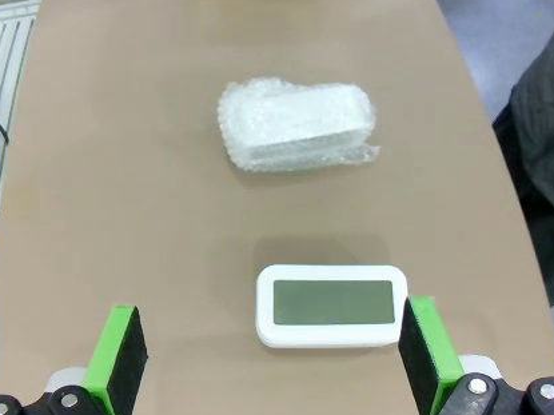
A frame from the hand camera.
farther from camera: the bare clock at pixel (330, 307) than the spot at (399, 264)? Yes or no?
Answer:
no
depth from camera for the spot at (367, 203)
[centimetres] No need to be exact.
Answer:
About 52 cm from the camera.
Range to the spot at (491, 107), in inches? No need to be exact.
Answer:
Close to 69 in.
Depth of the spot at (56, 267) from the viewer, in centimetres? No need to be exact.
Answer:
Approximately 47 cm.
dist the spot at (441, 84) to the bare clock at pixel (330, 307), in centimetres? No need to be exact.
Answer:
Estimated: 34 cm.
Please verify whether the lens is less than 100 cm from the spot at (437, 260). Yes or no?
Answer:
yes
